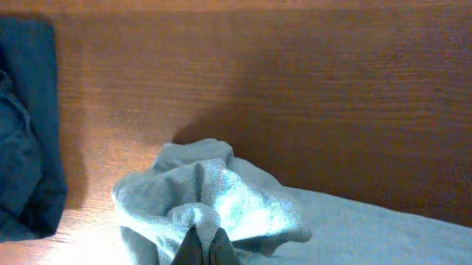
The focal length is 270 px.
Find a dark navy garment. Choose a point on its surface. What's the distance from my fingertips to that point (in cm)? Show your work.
Where the fingertips would meet: pixel (207, 242), depth ≈ 9.5 cm
Dark navy garment: pixel (5, 176), depth ≈ 26.1 cm
Ahead = object depth - fingertip depth = 26.1 - 9.5 = 16.6 cm
Right of the fingertips ≈ -20.1 cm
Down from the fingertips ≈ -0.6 cm
Distance = √(ahead² + right² + down²) = √(16.6² + (-20.1)² + (-0.6)²) = 26.1 cm
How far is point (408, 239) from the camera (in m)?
0.241
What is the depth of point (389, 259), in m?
0.242
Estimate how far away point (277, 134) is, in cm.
27.1
